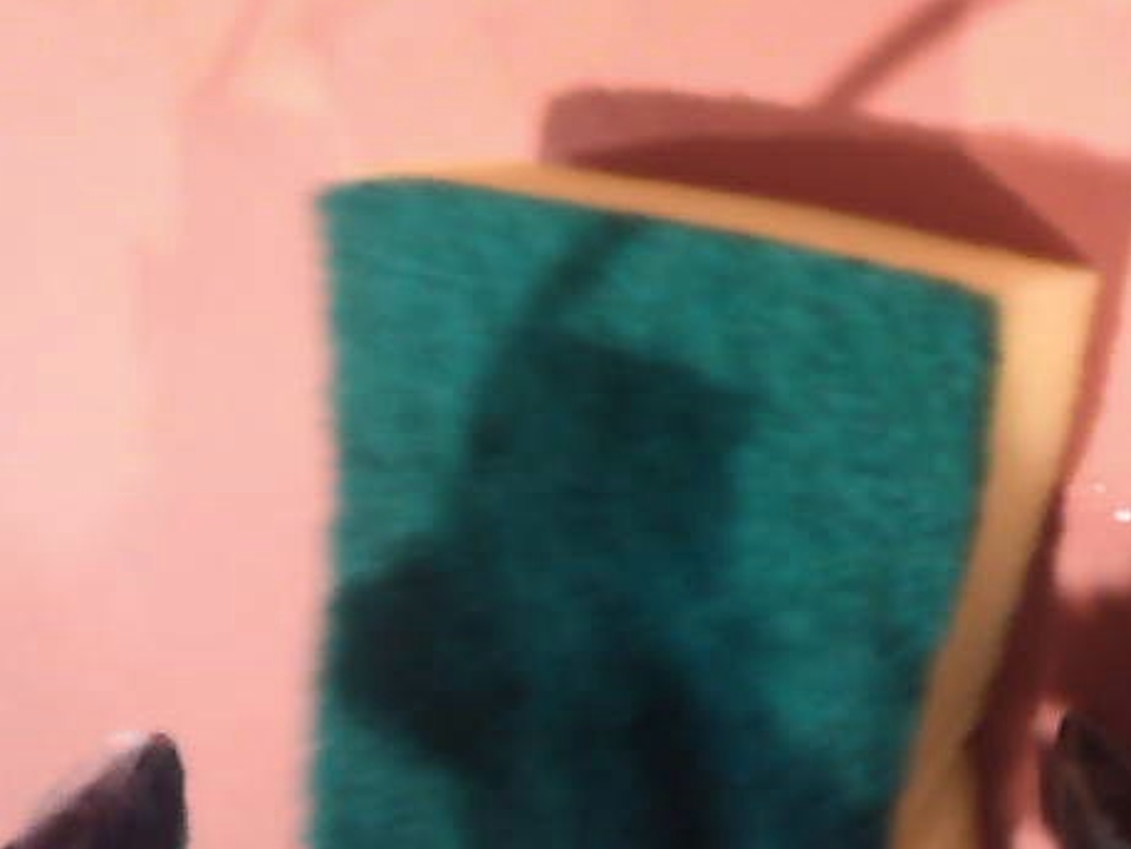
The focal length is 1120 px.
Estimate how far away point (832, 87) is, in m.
0.12
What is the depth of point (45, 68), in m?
0.20
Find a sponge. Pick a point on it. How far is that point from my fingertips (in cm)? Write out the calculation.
Where the fingertips would meet: pixel (619, 729), depth ≈ 9.6 cm
Sponge: pixel (686, 449), depth ≈ 9.8 cm
Forward = object depth − fingertip depth = 9.8 − 9.6 = 0.2 cm
Right of the fingertips ≈ 0.6 cm
Down from the fingertips ≈ -2.3 cm
Total distance = √(forward² + right² + down²) = √(0.2² + 0.6² + (-2.3)²) = 2.4 cm
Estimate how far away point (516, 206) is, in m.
0.10
